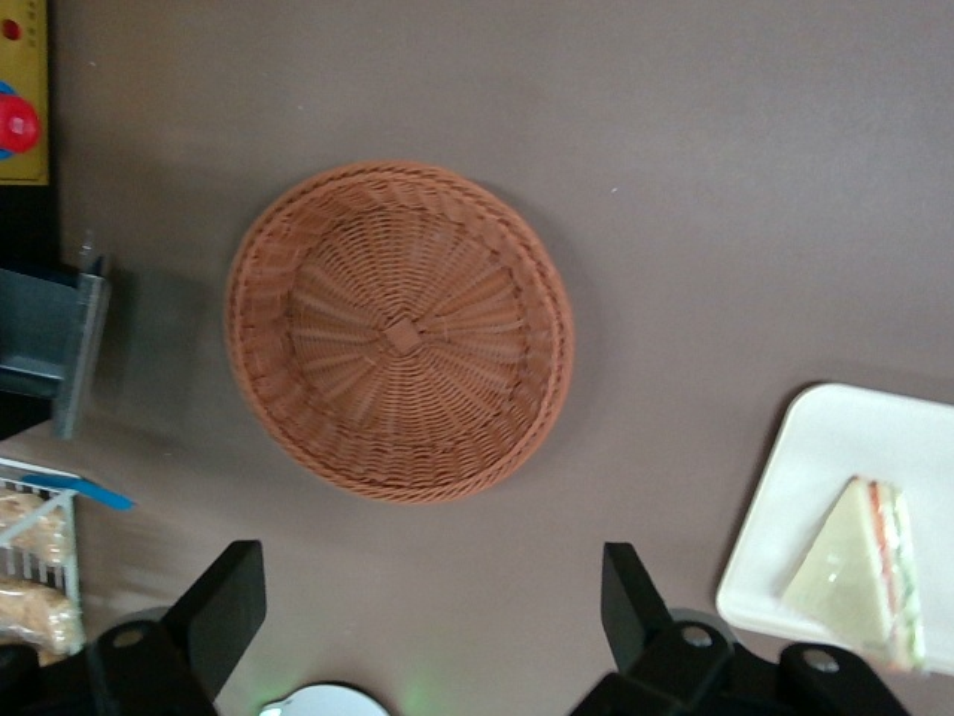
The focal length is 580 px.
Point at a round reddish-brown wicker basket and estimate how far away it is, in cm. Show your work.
Location: (398, 321)
Edge pixels: (227, 331), (573, 331)
Apparent size = 573 - 227 = 346 px
Real size ~ 29.0 cm
Depth = focal length * real size / apparent size = 580 * 29.0 / 346 = 48.6 cm
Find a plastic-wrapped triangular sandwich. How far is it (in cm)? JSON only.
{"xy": [856, 582], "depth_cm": 54.9}
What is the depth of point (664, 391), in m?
0.52
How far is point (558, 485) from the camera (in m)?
0.56
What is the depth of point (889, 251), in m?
0.45
